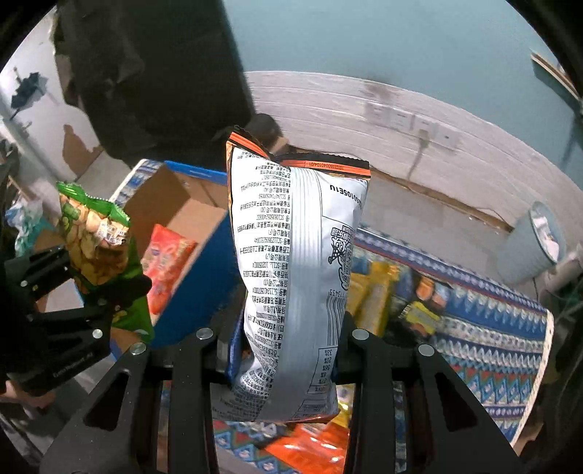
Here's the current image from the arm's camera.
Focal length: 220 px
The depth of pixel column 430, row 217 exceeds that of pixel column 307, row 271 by 65.5 cm.
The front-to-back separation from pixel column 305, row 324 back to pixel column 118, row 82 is 31.3 cm.
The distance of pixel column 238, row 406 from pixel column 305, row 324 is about 4.6 cm.
